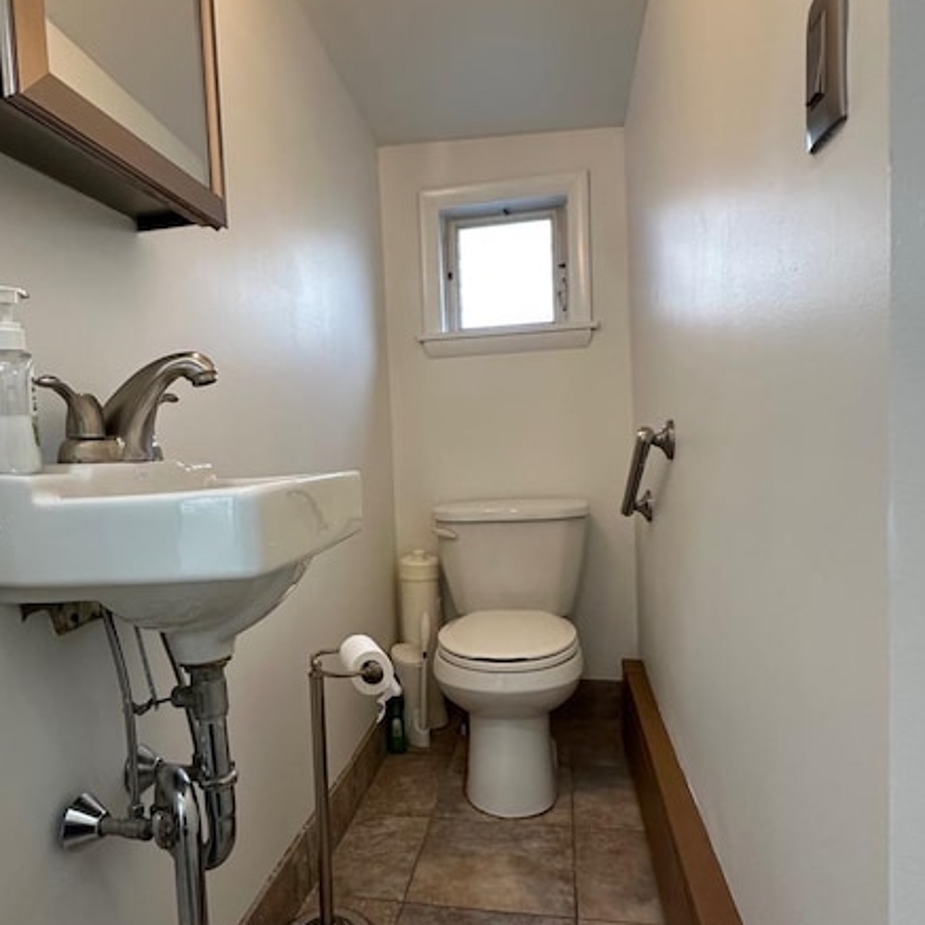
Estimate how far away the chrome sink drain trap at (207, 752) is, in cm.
87.1
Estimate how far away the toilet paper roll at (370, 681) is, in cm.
120.6
